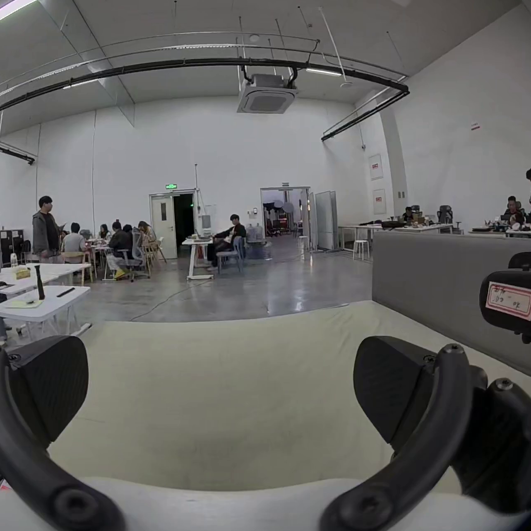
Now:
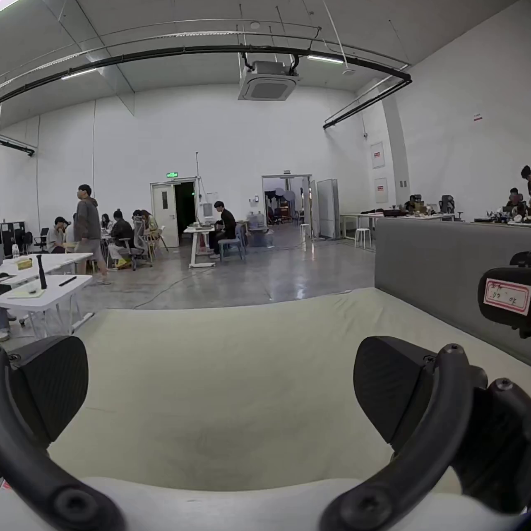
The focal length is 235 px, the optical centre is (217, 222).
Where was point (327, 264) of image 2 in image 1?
[325, 277]
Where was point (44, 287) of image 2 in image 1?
[41, 298]
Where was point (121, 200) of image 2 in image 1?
[120, 211]
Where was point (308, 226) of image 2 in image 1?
[307, 238]
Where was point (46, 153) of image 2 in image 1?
[47, 162]
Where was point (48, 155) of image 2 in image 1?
[48, 164]
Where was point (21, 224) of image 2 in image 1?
[20, 232]
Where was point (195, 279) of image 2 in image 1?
[193, 291]
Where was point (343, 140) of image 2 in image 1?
[341, 152]
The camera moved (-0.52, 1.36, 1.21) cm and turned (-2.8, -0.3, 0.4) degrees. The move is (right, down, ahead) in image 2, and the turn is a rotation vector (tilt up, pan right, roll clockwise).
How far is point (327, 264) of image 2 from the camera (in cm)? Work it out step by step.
Match in image 1: (325, 277)
Lens distortion: too large to triangulate
Depth ≈ 408.9 cm
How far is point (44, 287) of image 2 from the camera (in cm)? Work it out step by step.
Match in image 1: (41, 298)
Lens distortion: too large to triangulate
Depth ≈ 113.3 cm
